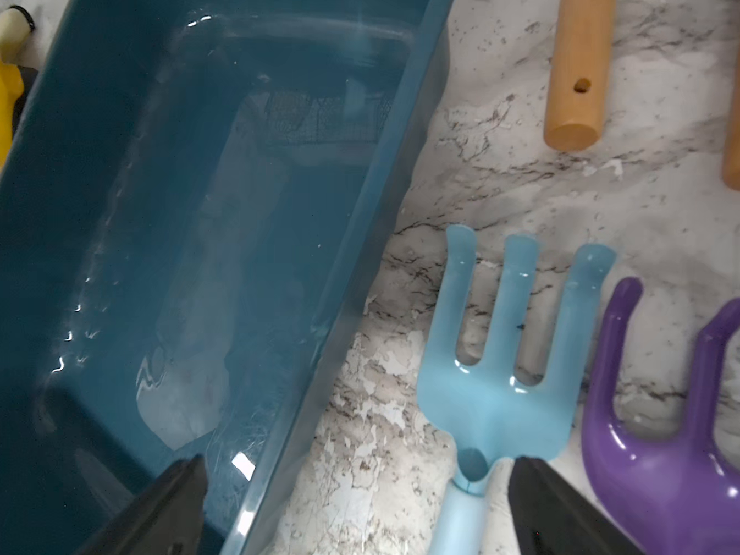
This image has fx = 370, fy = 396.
<question>On which side, left or right, of the fingers is the pale blue hand rake at (504, 419)?</question>
<answer>right</answer>
<question>how far ahead along the gripper direction is the pale blue hand rake at (504, 419)
(Unit: mm)</question>
<answer>54 mm</answer>
<question>Q: in the gripper's frame, how should the end effector translate to align with the purple fork at (727, 527), in mm?</question>
<answer>right by 130 mm / down by 42 mm</answer>
<question>If we only count the gripper's forward direction, how far is the purple fork at (727, 527) from the fingertips, in mm?</question>
<answer>16 mm</answer>
